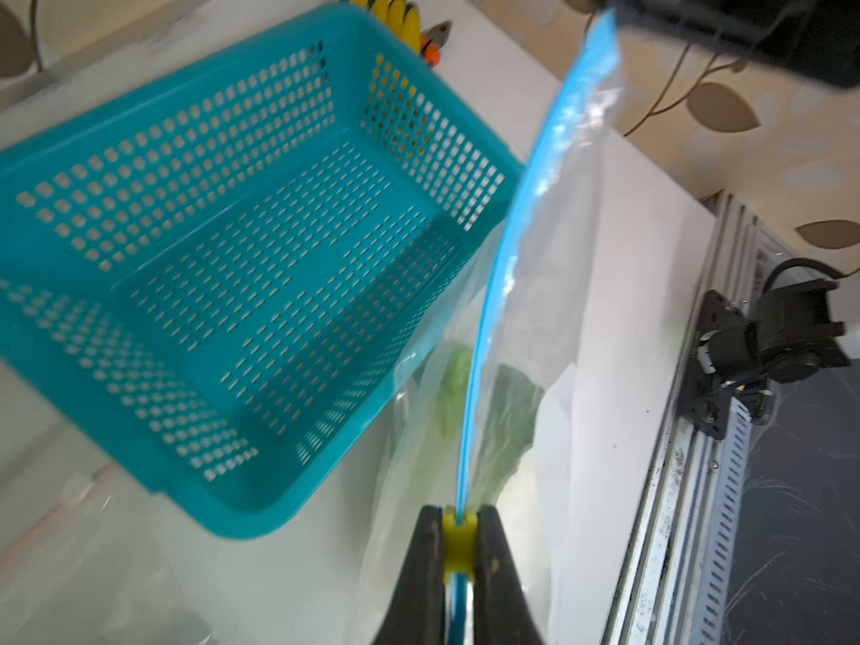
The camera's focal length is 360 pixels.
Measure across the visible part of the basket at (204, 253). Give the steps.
True size ≈ 35.9 cm
Edge pixels: (61, 410), (394, 38)
Apparent size = √((394 − 61)² + (410 − 38)²) = 499 px
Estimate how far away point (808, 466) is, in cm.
49.6
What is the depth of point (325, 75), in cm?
35.2
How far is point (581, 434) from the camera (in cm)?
40.2
